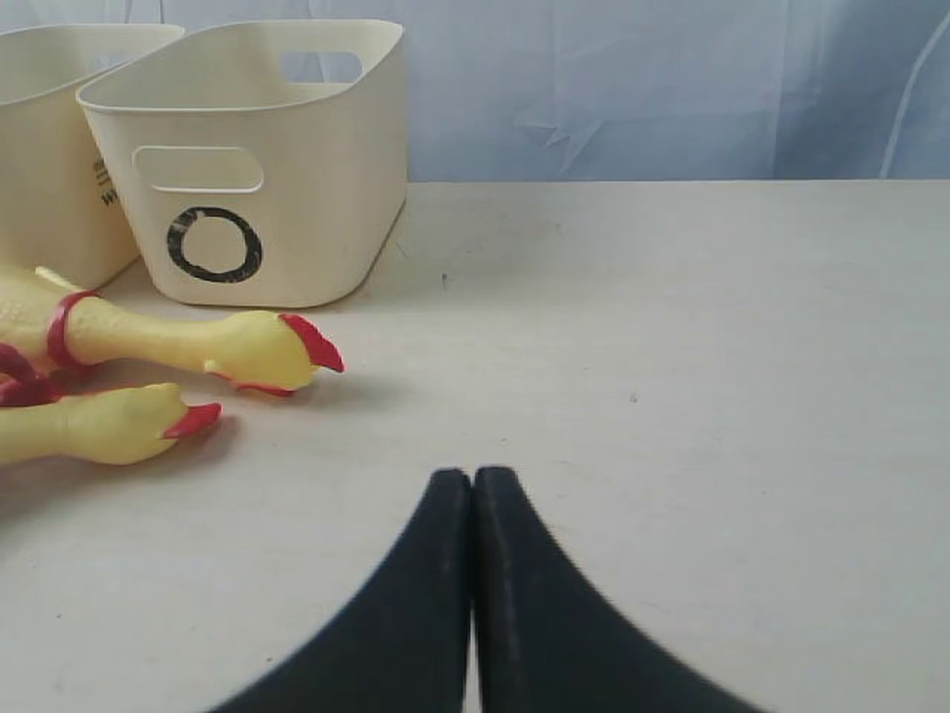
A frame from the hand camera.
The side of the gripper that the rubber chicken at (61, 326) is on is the left.
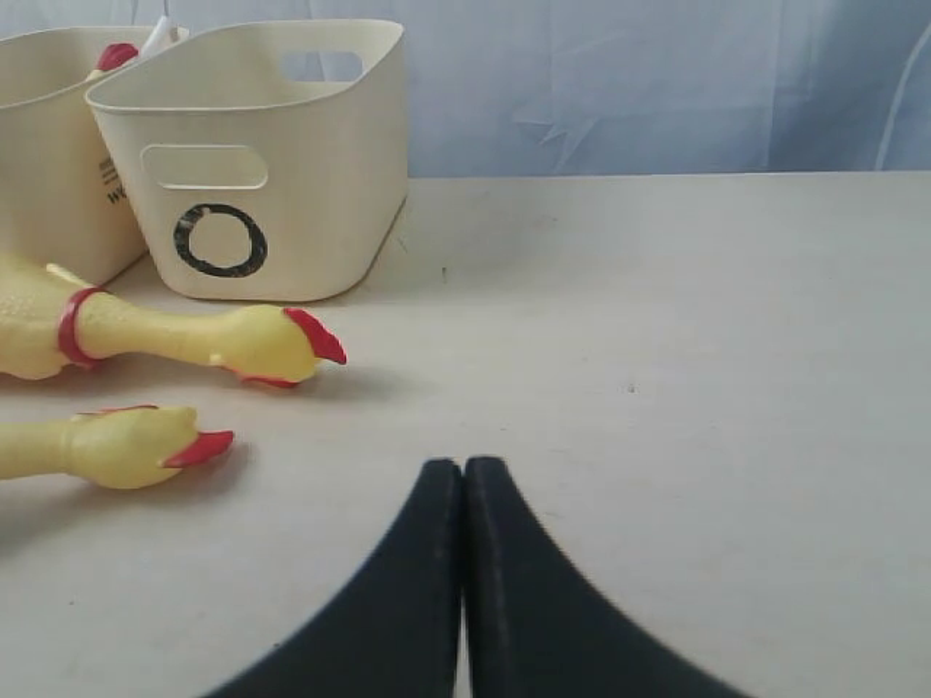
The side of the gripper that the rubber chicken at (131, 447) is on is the left.
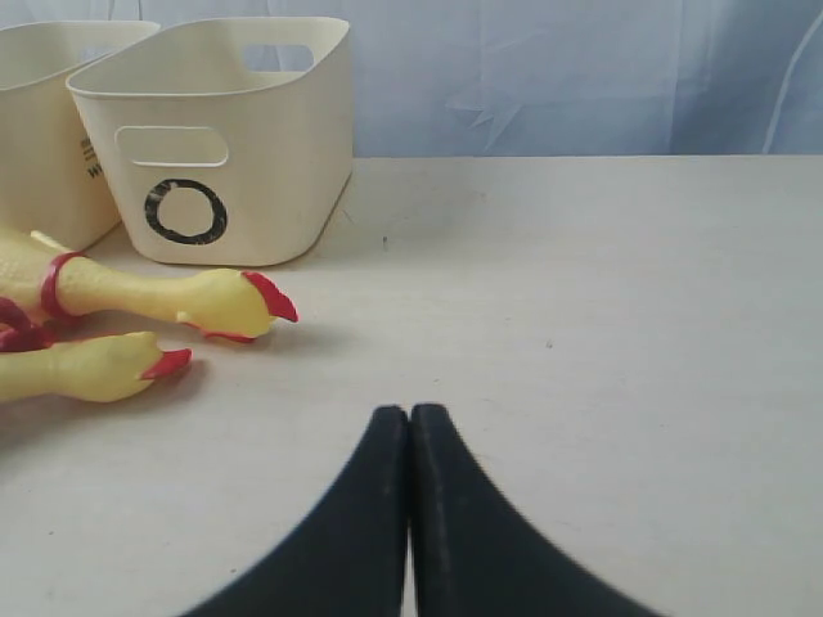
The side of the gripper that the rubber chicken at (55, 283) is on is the left.
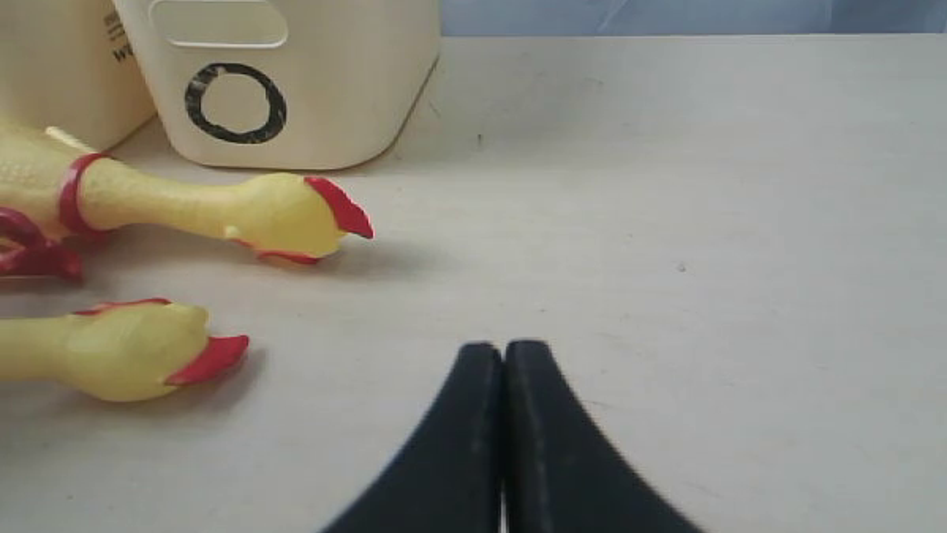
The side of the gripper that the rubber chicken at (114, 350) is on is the left.
